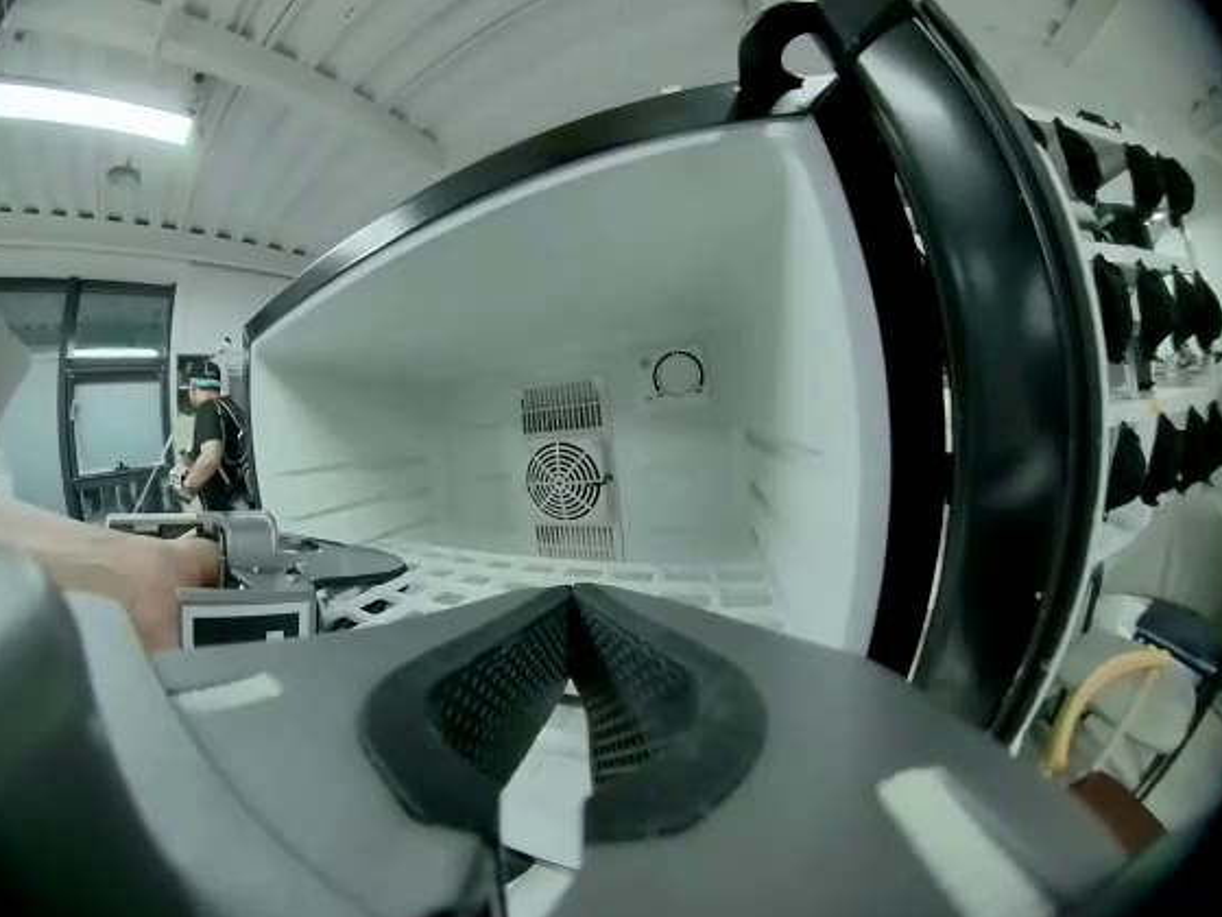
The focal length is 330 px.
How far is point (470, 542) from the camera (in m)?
0.420
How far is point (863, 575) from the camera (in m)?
0.082
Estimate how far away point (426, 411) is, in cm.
41.1
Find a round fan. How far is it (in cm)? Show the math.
Location: (564, 474)
Edges: (529, 463), (599, 499)
Apparent size = sqrt((599 - 529)^2 + (499 - 463)^2) = 79 px
True size: about 9.1 cm
Depth = focal length * true size / apparent size = 330 * 9.1 / 79 = 38.0 cm
